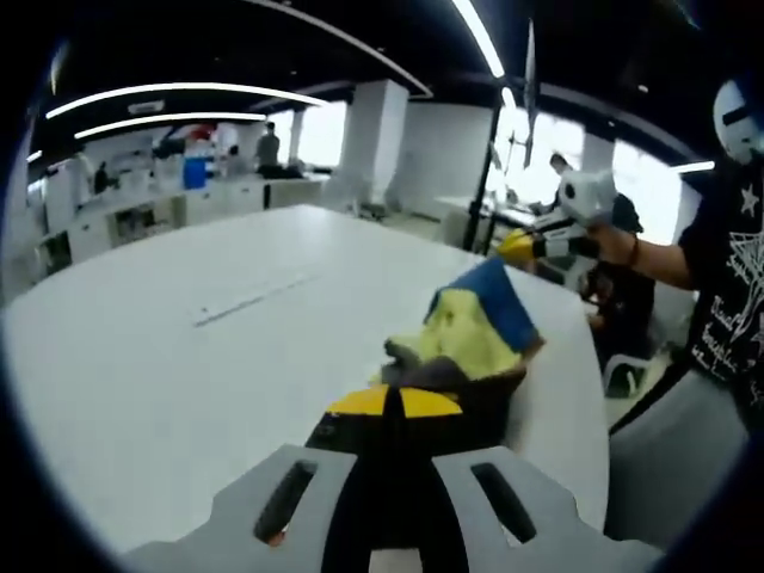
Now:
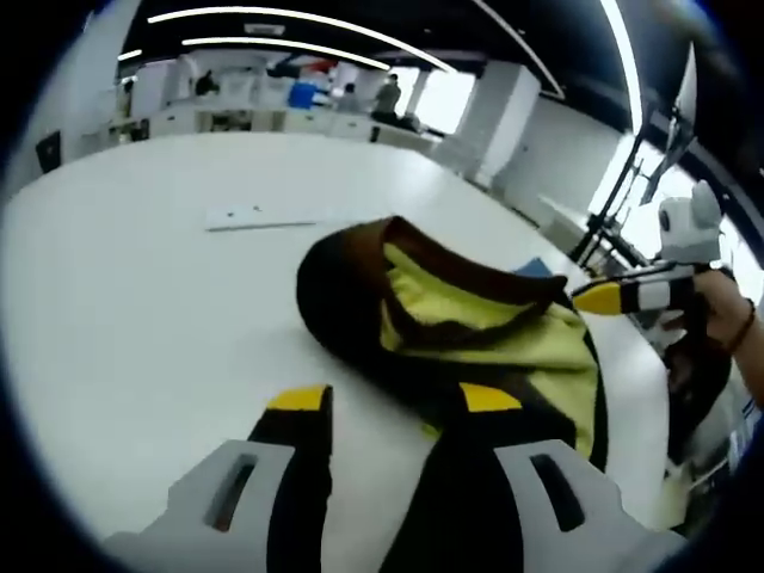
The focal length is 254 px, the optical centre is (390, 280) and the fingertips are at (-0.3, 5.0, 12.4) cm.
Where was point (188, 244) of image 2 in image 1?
[185, 343]
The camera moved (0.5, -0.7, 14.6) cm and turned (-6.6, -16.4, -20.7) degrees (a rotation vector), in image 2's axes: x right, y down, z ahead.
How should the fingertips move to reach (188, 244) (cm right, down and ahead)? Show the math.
In image 1: (185, 343)
Lens distortion: too large to triangulate
Depth by eye ≈ 18.8 cm
Right of the camera ≈ -19.9 cm
Down from the camera ≈ -3.6 cm
Offset = (right, down, depth) − fingertips = (-19.9, -3.6, 18.8) − (-0.3, 5.0, 12.4) = (-19.6, -8.6, 6.4) cm
Between the fingers? no
